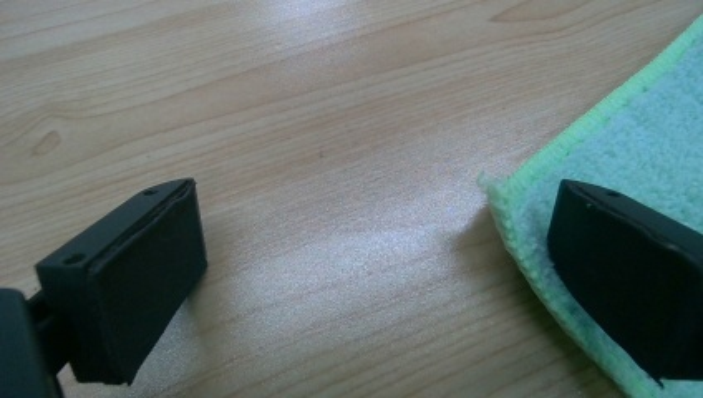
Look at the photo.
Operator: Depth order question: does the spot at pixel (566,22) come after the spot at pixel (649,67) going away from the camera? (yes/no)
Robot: yes
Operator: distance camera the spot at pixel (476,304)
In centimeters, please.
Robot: 9.3 centimeters
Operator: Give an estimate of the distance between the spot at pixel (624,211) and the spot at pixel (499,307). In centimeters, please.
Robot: 3.8 centimeters
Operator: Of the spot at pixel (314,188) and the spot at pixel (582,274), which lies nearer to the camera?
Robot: the spot at pixel (582,274)
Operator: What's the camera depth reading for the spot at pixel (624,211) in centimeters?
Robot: 6.9 centimeters
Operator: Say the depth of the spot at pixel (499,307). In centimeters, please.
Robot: 9.3 centimeters
